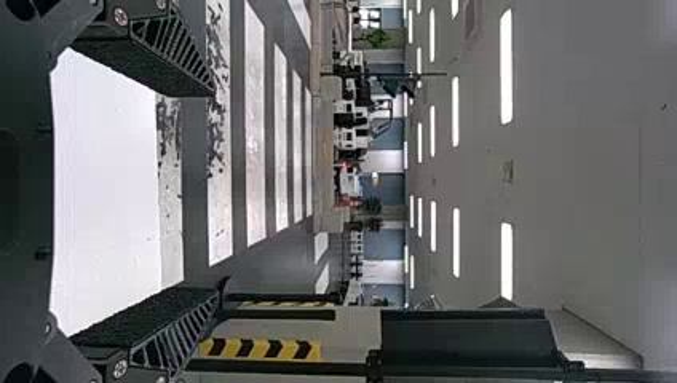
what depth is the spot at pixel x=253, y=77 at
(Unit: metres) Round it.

3.31

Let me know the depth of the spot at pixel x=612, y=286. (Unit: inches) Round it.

89

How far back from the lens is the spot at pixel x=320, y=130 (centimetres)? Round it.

699

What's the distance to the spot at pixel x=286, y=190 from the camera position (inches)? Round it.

179

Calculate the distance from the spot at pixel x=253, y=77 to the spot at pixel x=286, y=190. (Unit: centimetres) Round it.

165

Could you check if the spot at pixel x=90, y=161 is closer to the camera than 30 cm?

No.

